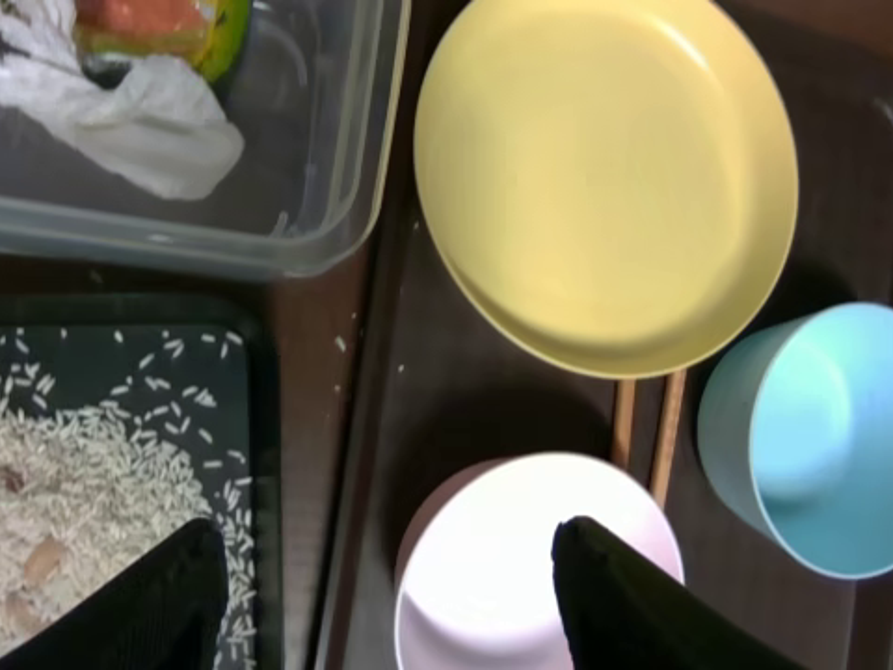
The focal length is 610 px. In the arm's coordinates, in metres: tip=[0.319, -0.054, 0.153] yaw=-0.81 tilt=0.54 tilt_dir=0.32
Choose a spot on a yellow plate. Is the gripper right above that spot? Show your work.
Yellow plate: pixel (607, 175)
Where the gripper would land: (285, 427)
Offset right in the picture: about 0.146 m
Offset up in the picture: about 0.115 m
Picture right, in the arm's axes = (cos(yaw), sin(yaw)) = (cos(-0.81), sin(-0.81)) = (0.689, -0.724)
Picture up, in the arm's axes = (-sin(yaw), cos(yaw)) = (0.724, 0.689)
Move = offset right * picture right + offset up * picture up = 0.146 * (0.689, -0.724) + 0.115 * (0.724, 0.689) = (0.184, -0.026) m
Target = tip + move = (0.319, -0.054) + (0.184, -0.026) = (0.503, -0.080) m
Length of the move = sqrt(0.184^2 + (-0.026)^2) = 0.186 m
Lined up (within 0.02 m)? 0.186 >= 0.02, so no
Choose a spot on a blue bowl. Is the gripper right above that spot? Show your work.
Blue bowl: pixel (830, 430)
Where the gripper would land: (285, 427)
Offset right in the picture: about 0.277 m
Offset up in the picture: about -0.006 m
Picture right, in the arm's axes = (cos(yaw), sin(yaw)) = (cos(-0.81), sin(-0.81)) = (0.689, -0.724)
Picture up, in the arm's axes = (-sin(yaw), cos(yaw)) = (0.724, 0.689)
Move = offset right * picture right + offset up * picture up = 0.277 * (0.689, -0.724) + (-0.006) * (0.724, 0.689) = (0.187, -0.205) m
Target = tip + move = (0.319, -0.054) + (0.187, -0.205) = (0.506, -0.259) m
Length of the move = sqrt(0.187^2 + (-0.205)^2) = 0.277 m
Lined up (within 0.02 m)? 0.277 >= 0.02, so no
